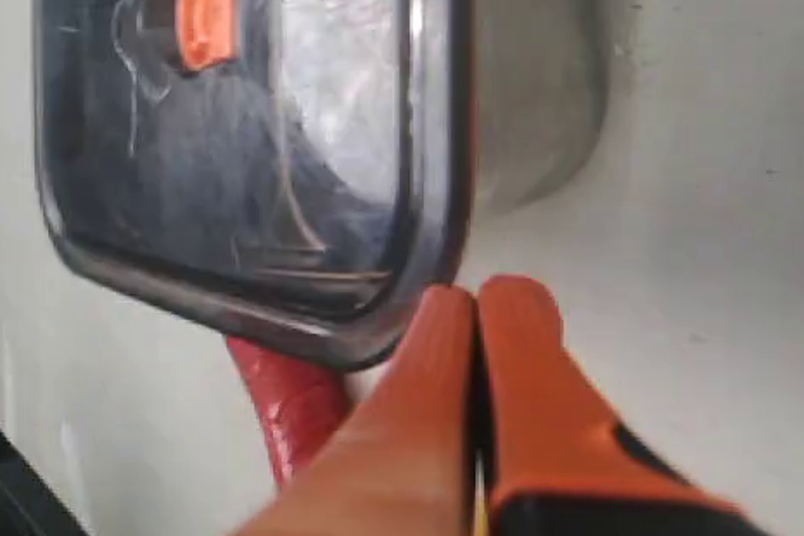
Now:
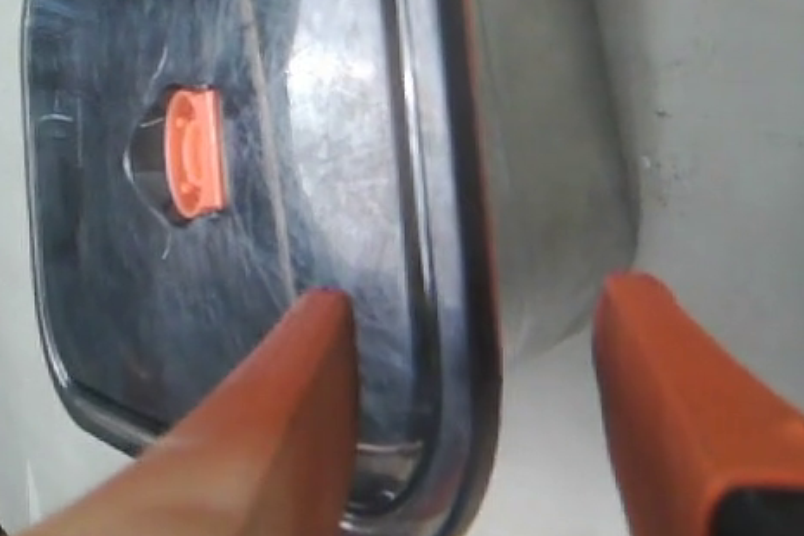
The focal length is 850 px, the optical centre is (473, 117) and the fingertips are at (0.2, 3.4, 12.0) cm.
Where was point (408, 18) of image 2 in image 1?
out of view
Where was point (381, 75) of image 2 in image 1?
out of view
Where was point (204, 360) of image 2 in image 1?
[203, 198]
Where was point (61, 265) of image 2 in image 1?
[65, 122]
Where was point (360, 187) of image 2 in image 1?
[364, 31]
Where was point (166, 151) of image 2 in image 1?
[178, 10]
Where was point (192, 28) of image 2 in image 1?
out of view
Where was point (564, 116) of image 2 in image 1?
out of view
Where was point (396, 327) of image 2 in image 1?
[389, 154]
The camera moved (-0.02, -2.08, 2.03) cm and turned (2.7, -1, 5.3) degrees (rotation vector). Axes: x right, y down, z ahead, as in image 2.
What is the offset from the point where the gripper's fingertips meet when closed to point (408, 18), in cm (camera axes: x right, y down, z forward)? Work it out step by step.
Same point in image 1: out of view, so can't triangulate
Depth ≈ 13.3 cm
Right of the camera = (x - centre x) · depth / focal length = (408 - 473) · 13.3 / 850 = -1.0 cm
Down from the camera = (y - centre y) · depth / focal length = (18 - 117) · 13.3 / 850 = -1.5 cm
Offset = (right, down, depth) - fingertips = (-1.0, -1.5, 13.3) - (0.2, 3.4, 12.0) = (-1.2, -4.9, 1.3) cm
Would closing now pinch that exact spot? no
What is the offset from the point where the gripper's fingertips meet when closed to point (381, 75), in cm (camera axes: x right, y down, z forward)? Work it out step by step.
Same point in image 1: out of view, so can't triangulate
Depth ≈ 13.8 cm
Right of the camera = (x - centre x) · depth / focal length = (381 - 473) · 13.8 / 850 = -1.5 cm
Down from the camera = (y - centre y) · depth / focal length = (75 - 117) · 13.8 / 850 = -0.7 cm
Offset = (right, down, depth) - fingertips = (-1.5, -0.7, 13.8) - (0.2, 3.4, 12.0) = (-1.7, -4.1, 1.8) cm
Would closing now pinch that exact spot? no
